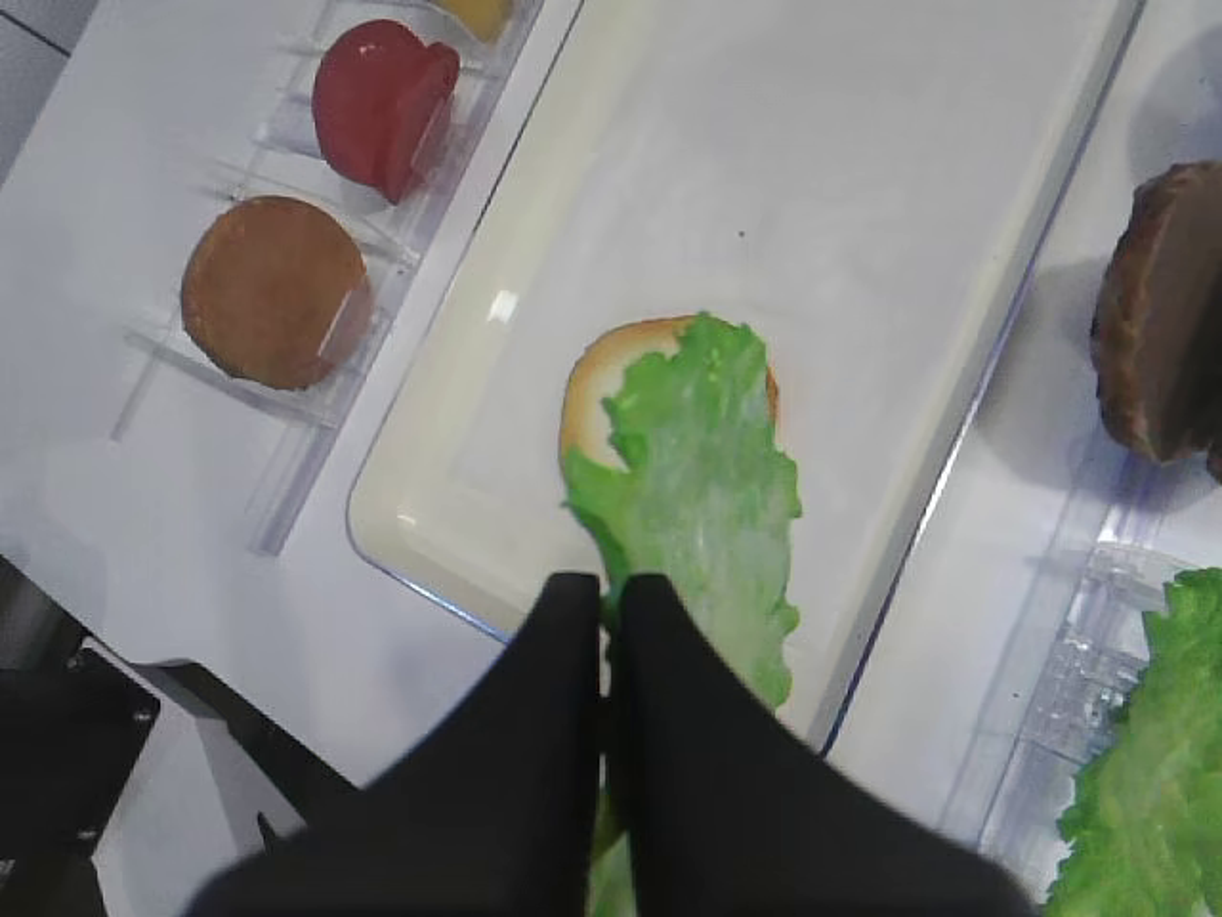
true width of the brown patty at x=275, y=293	3.6 inches
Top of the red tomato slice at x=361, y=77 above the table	2.9 inches
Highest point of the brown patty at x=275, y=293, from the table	3.8 inches
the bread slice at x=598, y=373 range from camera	15.9 inches
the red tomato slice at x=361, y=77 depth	18.1 inches
